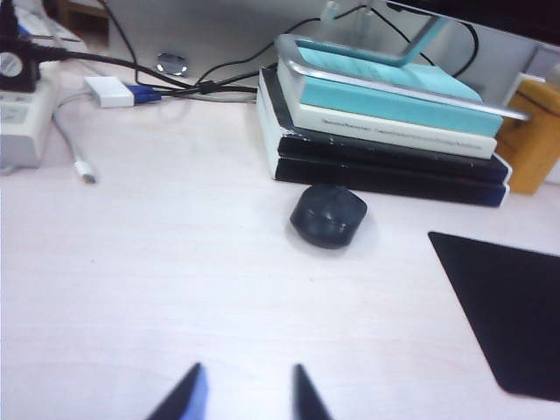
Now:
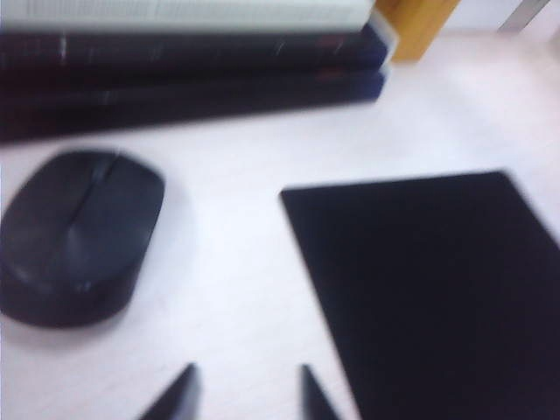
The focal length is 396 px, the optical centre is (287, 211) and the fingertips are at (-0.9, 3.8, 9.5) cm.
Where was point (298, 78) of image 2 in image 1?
[445, 178]
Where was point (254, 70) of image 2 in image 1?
[419, 168]
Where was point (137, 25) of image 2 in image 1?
[364, 137]
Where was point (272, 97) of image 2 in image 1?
[427, 186]
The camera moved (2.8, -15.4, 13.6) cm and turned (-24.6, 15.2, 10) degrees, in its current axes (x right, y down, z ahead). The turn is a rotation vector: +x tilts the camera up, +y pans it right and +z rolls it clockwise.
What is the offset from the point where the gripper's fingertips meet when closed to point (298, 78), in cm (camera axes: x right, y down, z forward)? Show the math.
Match in image 1: (445, 178)
Lens distortion: small
Without the rotation = (445, 178) rotated by (24.6, -15.2, -10) degrees = (322, -24)
Parallax in y = -24 - 78 = -102 px
Pixels from centre = -24 - 211 = -235 px
Depth = (focal length · move down - pixels from centre · move ahead) / parallax = (396 · (-15.4) - (-235) · 13.6) / (-102) = (-6098.4 - (-3196)) / (-102) = -2902.4 / (-102) = 28.5 cm
Right of the camera = (x - centre x) · depth / focal length = (298 - 287) · 28.5 / 396 = 0.8 cm
Down from the camera = (y - centre y) · depth / focal length = (78 - 211) · 28.5 / 396 = -9.6 cm
From the fingertips = (right, down, depth) - fingertips = (0.8, -9.6, 28.5) - (-0.9, 3.8, 9.5) = (1.7, -13.4, 19.0) cm
Between the fingers? no
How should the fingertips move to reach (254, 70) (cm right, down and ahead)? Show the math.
Match in image 1: (419, 168)
Lens distortion: small
Without the rotation = (419, 168) rotated by (24.6, -15.2, -10) degrees = (294, -34)
Parallax in y = -34 - 70 = -104 px
Pixels from centre = -34 - 211 = -245 px
Depth = (focal length · move down - pixels from centre · move ahead) / parallax = (396 · (-15.4) - (-245) · 13.6) / (-104) = (-6098.4 - (-3332)) / (-104) = -2766.4 / (-104) = 26.6 cm
Right of the camera = (x - centre x) · depth / focal length = (254 - 287) · 26.6 / 396 = -2.2 cm
Down from the camera = (y - centre y) · depth / focal length = (70 - 211) · 26.6 / 396 = -9.5 cm
From the fingertips = (right, down, depth) - fingertips = (-2.2, -9.5, 26.6) - (-0.9, 3.8, 9.5) = (-1.3, -13.3, 17.1) cm
Between the fingers? no
